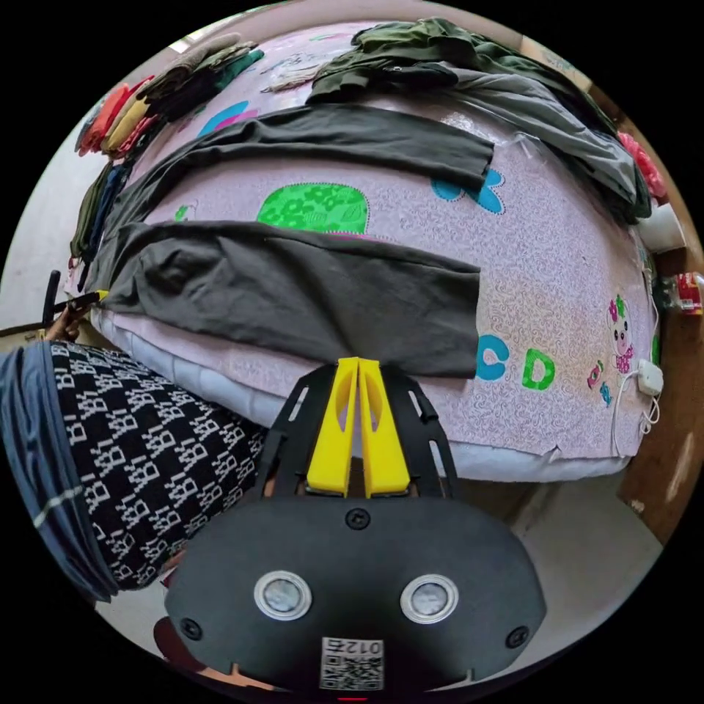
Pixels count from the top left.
[INFO] point (x=242, y=229) distance to camera: 8 inches
[INFO] point (x=483, y=285) depth estimate: 7 inches
[INFO] distance from camera to point (x=484, y=257): 7 inches
[INFO] point (x=429, y=288) camera depth: 7 inches
[INFO] estimated depth of point (x=312, y=238): 8 inches
